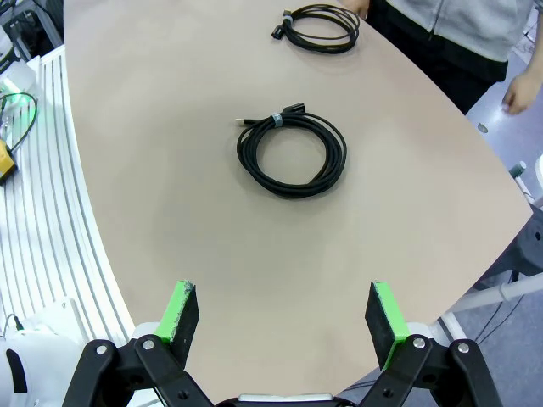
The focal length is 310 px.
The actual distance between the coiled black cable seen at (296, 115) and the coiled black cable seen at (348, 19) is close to 302 millimeters.
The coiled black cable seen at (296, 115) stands 16 millimeters high.
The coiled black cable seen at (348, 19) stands 21 millimeters high.
